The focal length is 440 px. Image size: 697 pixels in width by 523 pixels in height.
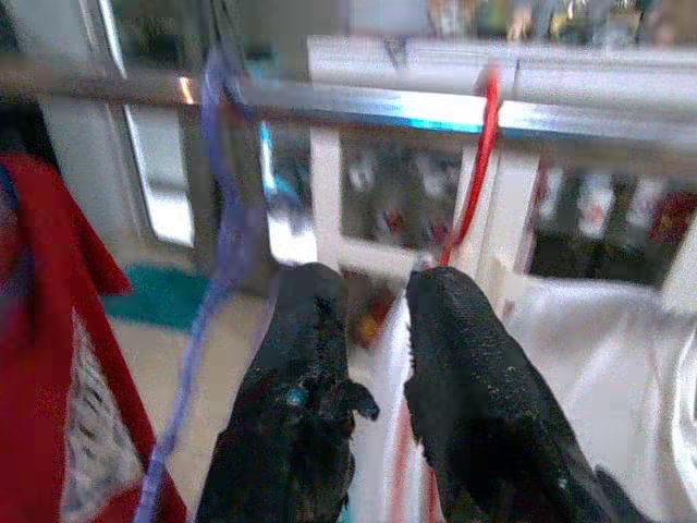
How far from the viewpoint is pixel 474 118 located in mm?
157

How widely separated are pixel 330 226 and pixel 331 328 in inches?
33.73

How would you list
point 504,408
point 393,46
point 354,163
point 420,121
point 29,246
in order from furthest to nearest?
point 354,163 > point 393,46 > point 29,246 > point 420,121 > point 504,408

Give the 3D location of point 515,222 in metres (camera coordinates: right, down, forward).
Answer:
(0.296, -0.060, 0.784)

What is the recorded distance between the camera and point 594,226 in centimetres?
77.5

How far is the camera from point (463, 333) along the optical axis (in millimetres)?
71

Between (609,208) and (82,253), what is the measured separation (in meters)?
0.803

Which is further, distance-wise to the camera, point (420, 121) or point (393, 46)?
point (393, 46)

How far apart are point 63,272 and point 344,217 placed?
1.943 ft

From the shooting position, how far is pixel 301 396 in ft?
0.201

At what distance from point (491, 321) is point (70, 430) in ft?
1.439

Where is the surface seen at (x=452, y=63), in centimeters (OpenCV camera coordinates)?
(16.4, -30.6, 69.9)

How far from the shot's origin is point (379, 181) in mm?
938

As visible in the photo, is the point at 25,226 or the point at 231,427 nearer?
the point at 231,427

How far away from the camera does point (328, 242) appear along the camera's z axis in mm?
948

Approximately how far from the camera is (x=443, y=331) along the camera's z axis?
7.5 centimetres

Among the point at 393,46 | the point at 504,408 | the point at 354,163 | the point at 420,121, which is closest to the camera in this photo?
the point at 504,408

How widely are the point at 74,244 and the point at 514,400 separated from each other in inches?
17.91

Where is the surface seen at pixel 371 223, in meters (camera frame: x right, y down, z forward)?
(0.051, -0.073, 0.988)

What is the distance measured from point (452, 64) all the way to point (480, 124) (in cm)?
61.1

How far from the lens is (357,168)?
0.922 metres

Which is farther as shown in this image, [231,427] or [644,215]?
[644,215]

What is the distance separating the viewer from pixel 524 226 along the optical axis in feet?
2.582
